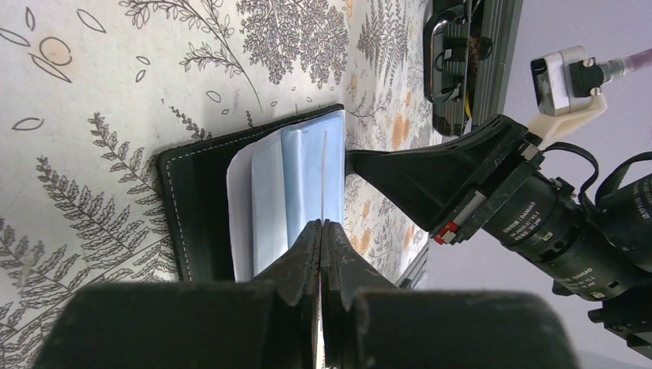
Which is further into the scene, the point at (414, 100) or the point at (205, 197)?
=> the point at (414, 100)
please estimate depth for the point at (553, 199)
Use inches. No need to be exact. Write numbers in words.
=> nine inches
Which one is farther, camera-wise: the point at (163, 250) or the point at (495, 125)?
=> the point at (495, 125)
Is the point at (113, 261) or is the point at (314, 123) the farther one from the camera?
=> the point at (314, 123)
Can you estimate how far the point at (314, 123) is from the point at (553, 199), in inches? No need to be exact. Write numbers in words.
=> seven inches
